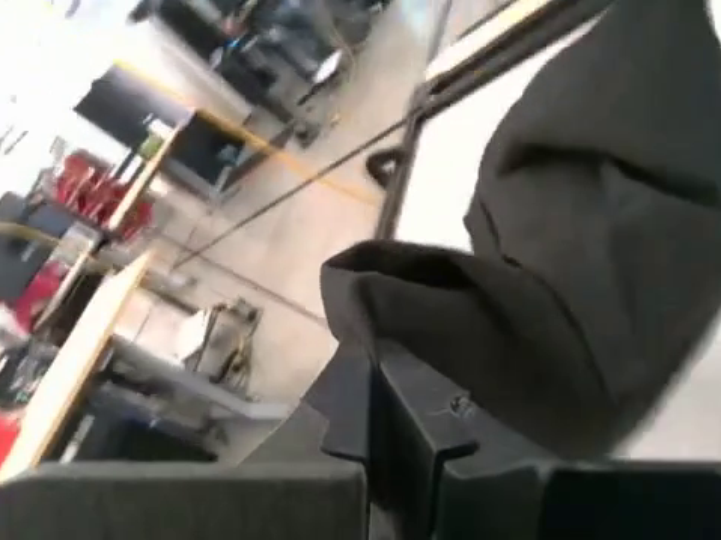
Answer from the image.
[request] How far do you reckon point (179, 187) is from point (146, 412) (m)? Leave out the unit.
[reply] 2.47
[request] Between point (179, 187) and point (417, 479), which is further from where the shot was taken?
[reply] point (179, 187)
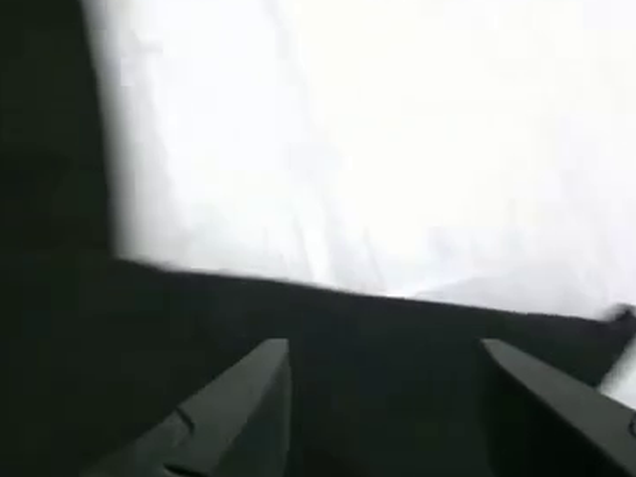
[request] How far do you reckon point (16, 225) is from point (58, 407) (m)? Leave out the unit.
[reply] 0.06
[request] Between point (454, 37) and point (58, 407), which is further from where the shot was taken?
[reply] point (454, 37)
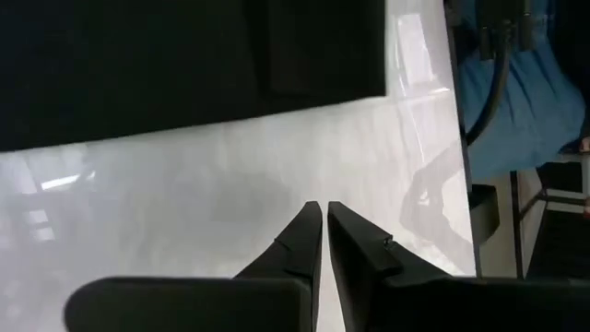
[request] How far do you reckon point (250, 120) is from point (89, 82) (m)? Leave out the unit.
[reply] 0.05
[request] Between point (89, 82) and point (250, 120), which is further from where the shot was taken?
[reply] point (250, 120)
